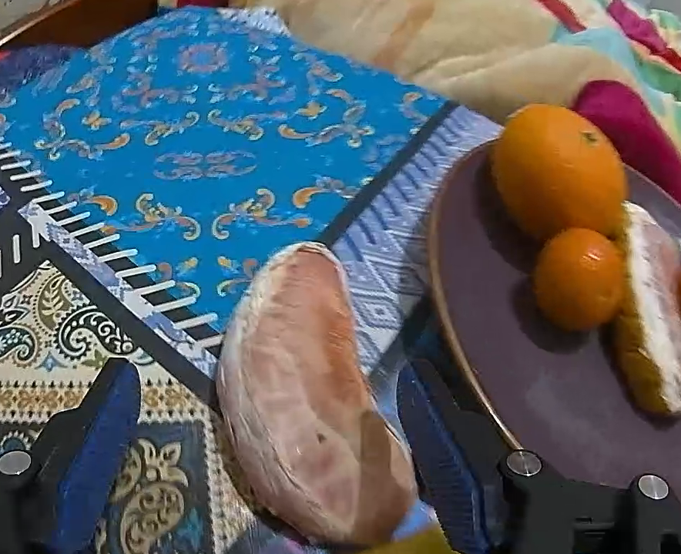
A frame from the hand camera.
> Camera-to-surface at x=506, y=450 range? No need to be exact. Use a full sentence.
As far as I can tell, the surface at x=506, y=450 is 85 mm from the camera.
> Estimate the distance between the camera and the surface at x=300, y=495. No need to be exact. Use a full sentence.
From the viewpoint of this photo, the surface at x=300, y=495 is 106 mm away.
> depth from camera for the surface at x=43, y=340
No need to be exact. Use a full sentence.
The surface at x=43, y=340 is at a depth of 134 mm.
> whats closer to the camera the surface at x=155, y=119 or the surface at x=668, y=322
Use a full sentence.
For the surface at x=155, y=119 versus the surface at x=668, y=322, closer to the camera is the surface at x=668, y=322.
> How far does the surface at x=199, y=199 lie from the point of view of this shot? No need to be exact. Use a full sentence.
The surface at x=199, y=199 lies at roughly 183 mm from the camera.
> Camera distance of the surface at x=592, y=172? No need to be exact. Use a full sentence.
The range from the camera to the surface at x=592, y=172 is 162 mm.
